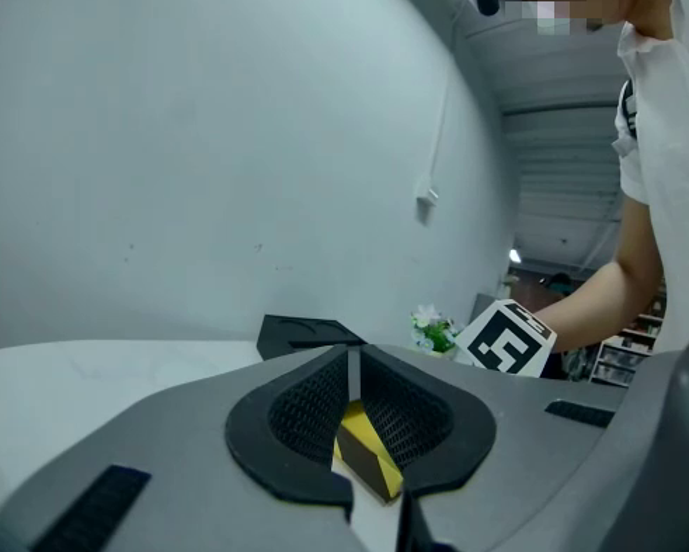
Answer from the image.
Q1. Which of point (157,225) and point (528,158) is at the greater distance from the camera? Return JSON.
A1. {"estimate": "point (528,158)"}

Q2. What distance is there between point (157,225) and point (463,184)? Use centimetres. Return JSON.
A2. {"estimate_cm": 120.2}

Q3. Straight-line distance, point (323,233) to point (528,158)? Use centimetres. Return JSON.
A3. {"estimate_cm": 251.0}

Q4. Out of point (323,233) and point (497,350), which one is the farther away? Return JSON.
A4. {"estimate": "point (323,233)"}

Q5. Point (305,247) vs point (233,152): is the first one farther from the camera? Return JSON.
A5. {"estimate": true}

